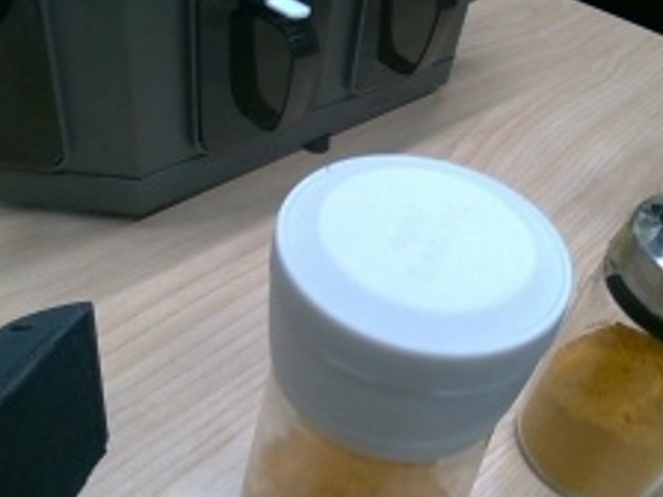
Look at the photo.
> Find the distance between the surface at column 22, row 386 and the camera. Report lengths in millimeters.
73
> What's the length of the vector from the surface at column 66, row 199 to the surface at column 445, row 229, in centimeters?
25.4
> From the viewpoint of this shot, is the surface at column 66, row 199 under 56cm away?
Yes.
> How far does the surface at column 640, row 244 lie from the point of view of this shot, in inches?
8.0
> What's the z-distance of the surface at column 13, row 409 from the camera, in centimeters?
7.1
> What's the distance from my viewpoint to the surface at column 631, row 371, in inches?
8.4
